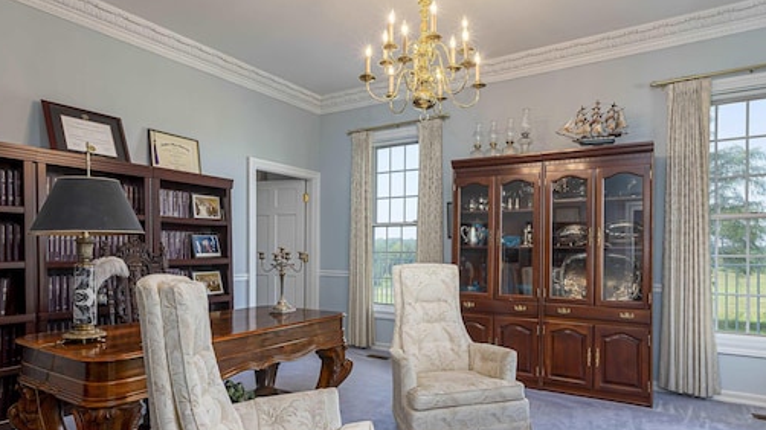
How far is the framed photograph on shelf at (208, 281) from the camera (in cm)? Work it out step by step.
Endpoints: (192, 278), (222, 278)
Actual size ≈ 27.4 cm
Apparent size = 222 − 192 = 30 px
Focal length ≈ 500 px
Depth = focal length × actual size ÷ apparent size = 500 × 27.4 ÷ 30 = 456.7 cm
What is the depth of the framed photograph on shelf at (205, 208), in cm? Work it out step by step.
Endpoints: (191, 207), (222, 207)
Actual size ≈ 27.3 cm
Apparent size = 222 − 191 = 31 px
Depth = focal length × actual size ÷ apparent size = 500 × 27.3 ÷ 31 = 440.3 cm
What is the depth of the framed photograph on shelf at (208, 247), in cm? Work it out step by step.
Endpoints: (191, 246), (221, 246)
Actual size ≈ 26.8 cm
Apparent size = 221 − 191 = 30 px
Depth = focal length × actual size ÷ apparent size = 500 × 26.8 ÷ 30 = 446.7 cm
